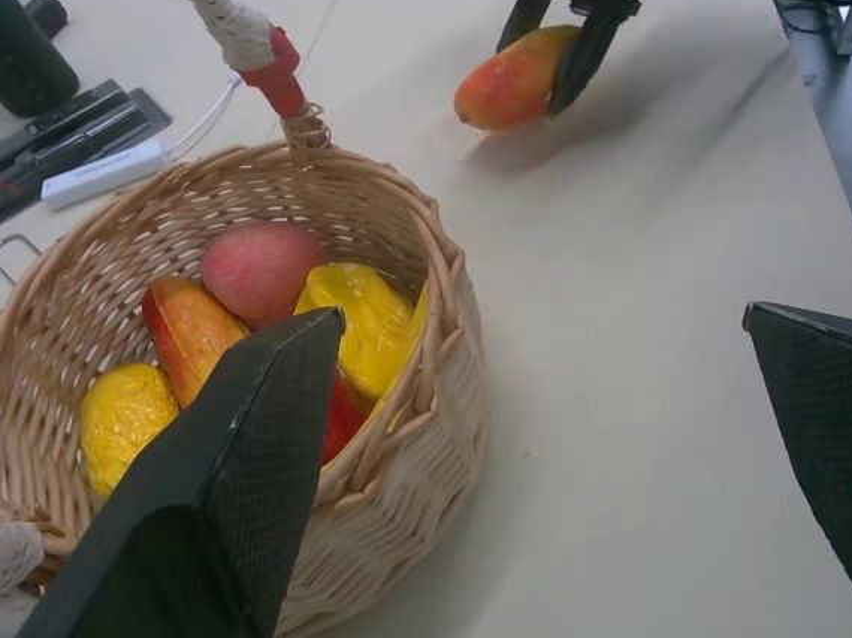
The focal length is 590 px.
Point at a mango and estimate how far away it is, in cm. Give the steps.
Position in the image: (504, 81)
Opposite edges: (465, 122), (564, 56)
Span in pixels = √((564 − 465)² + (122 − 56)²) = 119 px
Physical span ≈ 7.3 cm
Depth = focal length × physical span ÷ span in pixels = 590 × 7.3 ÷ 119 = 36.2 cm
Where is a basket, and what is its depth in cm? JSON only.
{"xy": [432, 368], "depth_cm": 17.6}
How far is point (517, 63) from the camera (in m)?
0.356
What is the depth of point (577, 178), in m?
0.371
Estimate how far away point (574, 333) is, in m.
0.299
